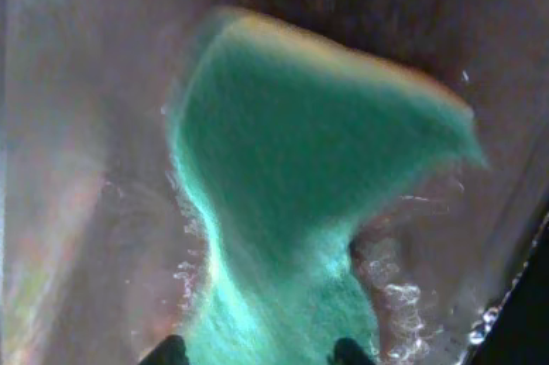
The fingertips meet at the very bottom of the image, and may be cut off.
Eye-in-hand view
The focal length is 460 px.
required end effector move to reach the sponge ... right: 0.012 m; up: 0.043 m; forward: 0.025 m
